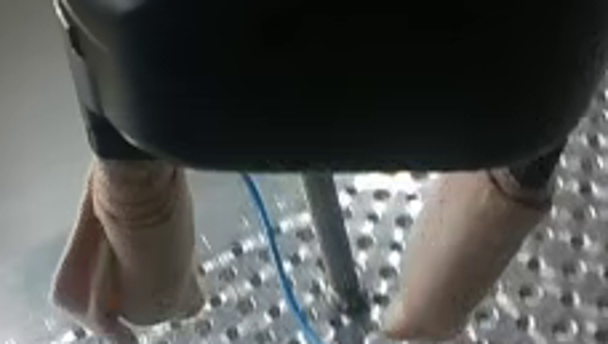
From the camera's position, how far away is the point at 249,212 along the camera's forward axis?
382 mm

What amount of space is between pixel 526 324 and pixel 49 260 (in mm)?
223

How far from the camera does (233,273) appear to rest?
1.180 feet

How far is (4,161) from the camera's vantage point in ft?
5.054

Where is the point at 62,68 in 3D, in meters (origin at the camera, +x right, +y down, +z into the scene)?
(-0.510, -0.219, 1.715)

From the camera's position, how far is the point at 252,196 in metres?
0.387

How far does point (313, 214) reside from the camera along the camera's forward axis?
11.78 inches

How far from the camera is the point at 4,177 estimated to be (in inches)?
59.52

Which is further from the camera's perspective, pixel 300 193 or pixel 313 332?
pixel 300 193

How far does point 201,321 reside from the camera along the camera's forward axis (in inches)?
13.57

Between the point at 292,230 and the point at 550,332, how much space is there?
121 mm

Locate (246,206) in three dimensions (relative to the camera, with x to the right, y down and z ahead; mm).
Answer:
(-27, 16, 385)

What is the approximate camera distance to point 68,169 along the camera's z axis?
1.494 m

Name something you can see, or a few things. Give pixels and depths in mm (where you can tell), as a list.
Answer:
- slim metal post (334, 254): 313 mm
- thin blue cable (310, 337)

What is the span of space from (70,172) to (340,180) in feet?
3.903

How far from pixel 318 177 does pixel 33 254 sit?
18.1 centimetres
